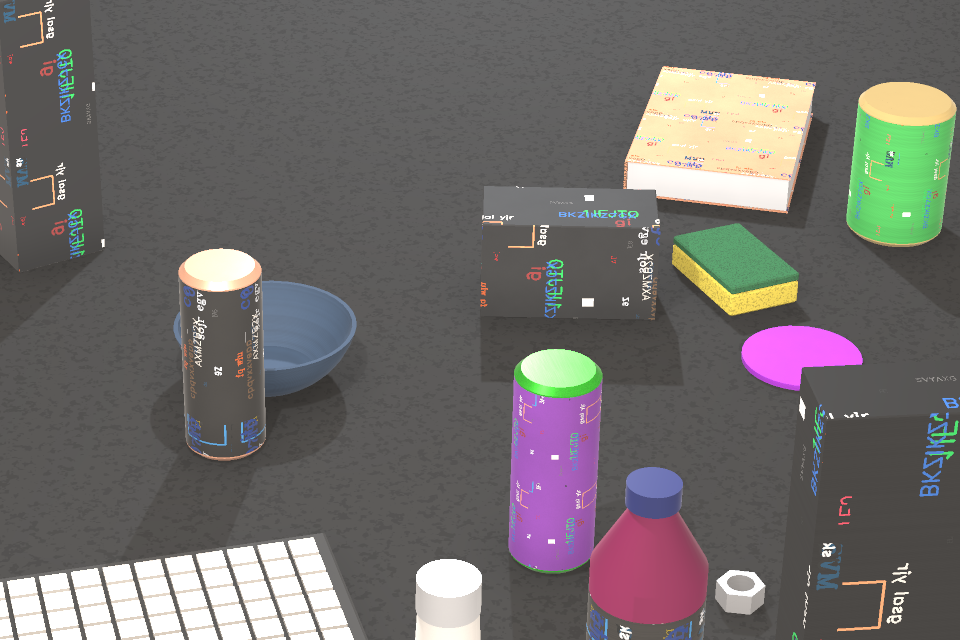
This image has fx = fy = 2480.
- What is the depth value of the sponge seen at [735, 269]? Use a full sentence.
- The camera is separated from the sponge seen at [735, 269] by 6.0 ft.
- Estimate how far the box seen at [569, 253] lies from the nut seen at [740, 592] in the physical scene. Use a full sentence.
- The nut seen at [740, 592] and the box seen at [569, 253] sit about 1.2 ft from each other.
- The box seen at [569, 253] vs the nut seen at [740, 592]: how much deeper into the scene is the first? Use a full sentence.
- Behind the nut seen at [740, 592], at a greater camera distance, sits the box seen at [569, 253], by 0.9 ft.
- The surface at [21, 35] is how far from the camera? Use a full sentence.
- In this image, the depth of the surface at [21, 35] is roughly 5.8 ft.
- Distance of the surface at [109, 19] from the lens? Use a full sentence.
- The camera is separated from the surface at [109, 19] by 7.5 ft.
- Please determine how far apart the sponge seen at [735, 269] and the surface at [933, 224] are. Use a full sentence.
- The 3D distance between the sponge seen at [735, 269] and the surface at [933, 224] comes to 0.6 ft.
- What's the depth of the can seen at [900, 163] in this frame? Use a full sentence.
- The can seen at [900, 163] lies at roughly 6.2 ft from the camera.
